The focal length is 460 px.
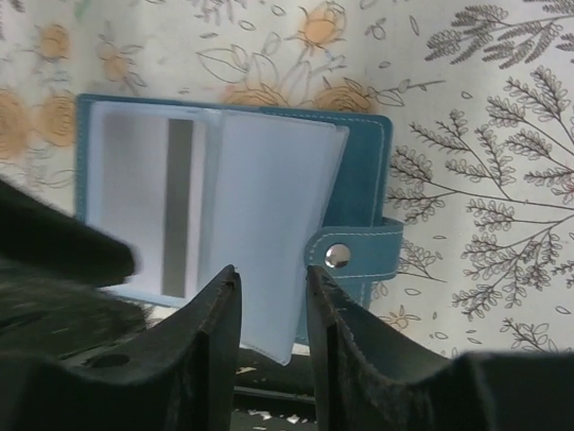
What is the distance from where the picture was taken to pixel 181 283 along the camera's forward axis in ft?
0.729

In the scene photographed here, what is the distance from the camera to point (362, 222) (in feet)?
0.606

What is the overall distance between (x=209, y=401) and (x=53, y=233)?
3.83 inches

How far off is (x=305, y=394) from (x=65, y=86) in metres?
0.201

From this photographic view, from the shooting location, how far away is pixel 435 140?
196 mm

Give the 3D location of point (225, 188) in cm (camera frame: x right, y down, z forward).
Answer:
(-2.8, -1.2, 20.6)

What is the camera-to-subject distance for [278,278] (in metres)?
0.185

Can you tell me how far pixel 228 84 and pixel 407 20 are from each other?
0.272 feet

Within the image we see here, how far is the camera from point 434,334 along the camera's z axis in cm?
20.8

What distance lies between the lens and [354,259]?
0.175 metres

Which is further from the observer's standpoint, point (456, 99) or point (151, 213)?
point (151, 213)

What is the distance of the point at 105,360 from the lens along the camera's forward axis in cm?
7.5

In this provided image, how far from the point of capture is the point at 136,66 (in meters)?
0.224

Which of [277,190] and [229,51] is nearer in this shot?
[277,190]

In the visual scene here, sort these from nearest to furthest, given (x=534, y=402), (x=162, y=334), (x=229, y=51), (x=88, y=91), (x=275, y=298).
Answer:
(x=534, y=402) → (x=162, y=334) → (x=275, y=298) → (x=229, y=51) → (x=88, y=91)

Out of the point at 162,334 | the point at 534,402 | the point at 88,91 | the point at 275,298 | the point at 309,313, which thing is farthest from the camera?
the point at 88,91

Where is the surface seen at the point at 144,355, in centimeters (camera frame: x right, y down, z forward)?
(-2.4, 2.4, 7.8)

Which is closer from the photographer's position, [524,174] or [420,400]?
[420,400]

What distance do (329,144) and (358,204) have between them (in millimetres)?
28

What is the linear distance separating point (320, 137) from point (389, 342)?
0.104 m

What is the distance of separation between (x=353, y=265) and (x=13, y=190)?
0.122 m

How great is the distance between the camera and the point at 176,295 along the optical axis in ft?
0.734

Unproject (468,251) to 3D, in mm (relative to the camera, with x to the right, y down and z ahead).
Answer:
(78, 15, 199)
